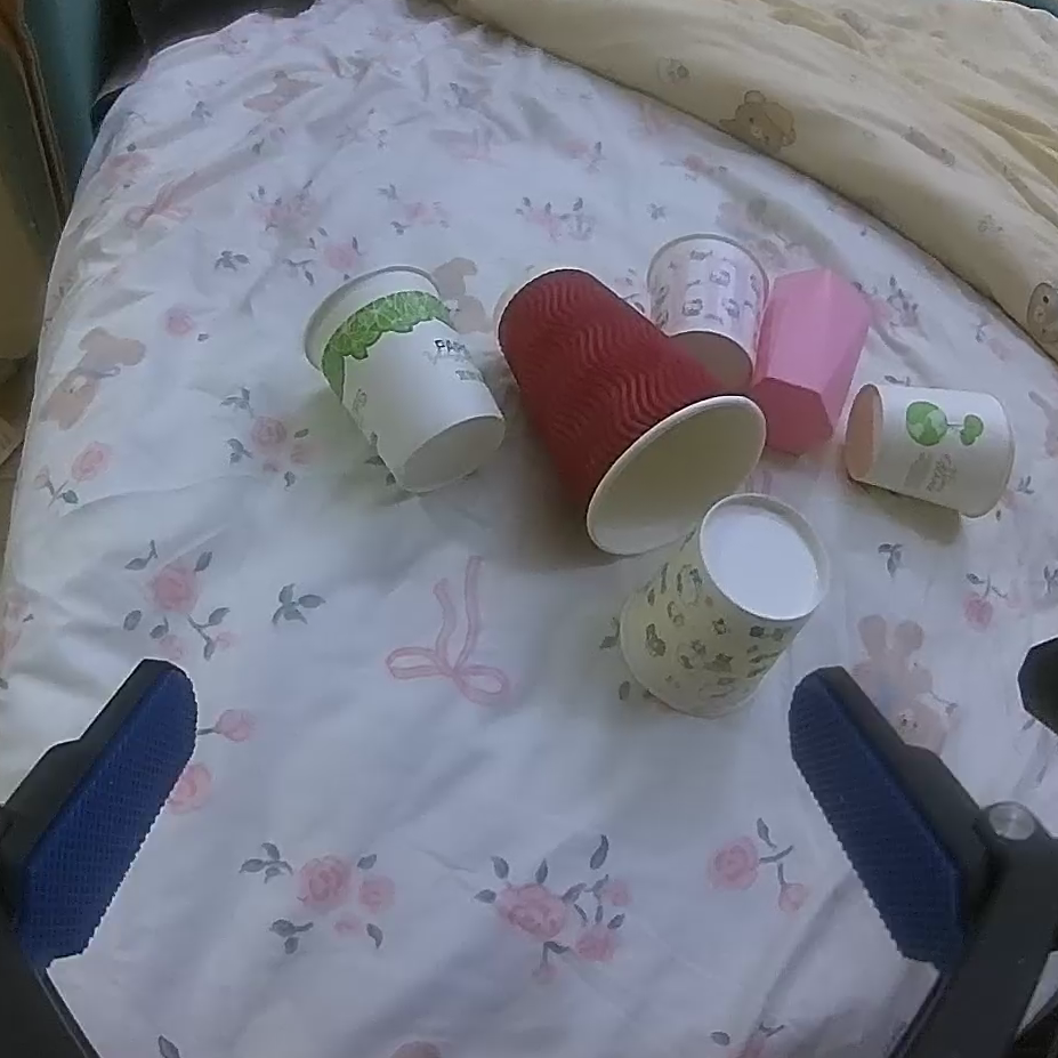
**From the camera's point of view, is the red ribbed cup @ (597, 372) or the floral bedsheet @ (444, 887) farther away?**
The red ribbed cup.

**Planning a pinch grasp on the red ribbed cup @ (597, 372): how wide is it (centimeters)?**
Approx. 6.7 cm.

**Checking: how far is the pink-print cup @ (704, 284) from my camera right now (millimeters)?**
Approx. 330 mm.

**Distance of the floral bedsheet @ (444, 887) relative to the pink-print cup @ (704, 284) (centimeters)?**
Approx. 29.0 cm.

